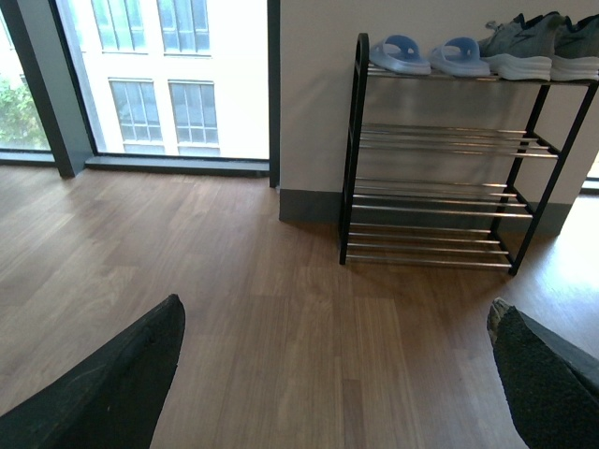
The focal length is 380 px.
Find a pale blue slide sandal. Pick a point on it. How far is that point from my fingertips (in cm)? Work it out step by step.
Where the fingertips would meet: at (331, 308), depth ≈ 10.2 cm
Pale blue slide sandal: at (396, 53), depth ≈ 82.5 cm
Forward = object depth - fingertip depth = 82.5 - 10.2 = 72.3 cm
Right of the fingertips ≈ 20.8 cm
Down from the fingertips ≈ -41.1 cm
Straight-line distance = √(forward² + right² + down²) = √(72.3² + 20.8² + (-41.1)²) = 85.7 cm
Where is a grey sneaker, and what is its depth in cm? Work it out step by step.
Position in the image: (575, 58)
Edges: (575, 24), (575, 79)
Span in pixels = 79 - 24 = 55 px
Real span ≈ 10.2 cm
Distance from the camera = focal length · real span / span in pixels = 380 · 10.2 / 55 = 70.5 cm
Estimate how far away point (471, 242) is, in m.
1.126
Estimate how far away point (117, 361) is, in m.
0.073
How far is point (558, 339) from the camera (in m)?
0.081
